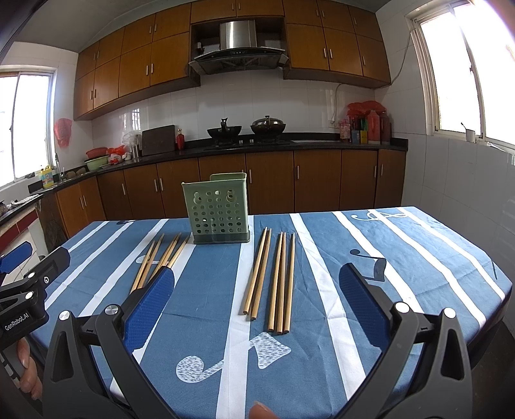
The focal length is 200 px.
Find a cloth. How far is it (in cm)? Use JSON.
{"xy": [202, 351], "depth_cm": 18.8}
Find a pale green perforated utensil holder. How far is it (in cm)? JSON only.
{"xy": [217, 202], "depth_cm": 40.1}
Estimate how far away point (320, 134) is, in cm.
198.0
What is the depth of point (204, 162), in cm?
151.1
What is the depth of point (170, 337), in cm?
20.2
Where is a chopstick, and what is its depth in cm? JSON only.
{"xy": [269, 233], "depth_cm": 46.1}
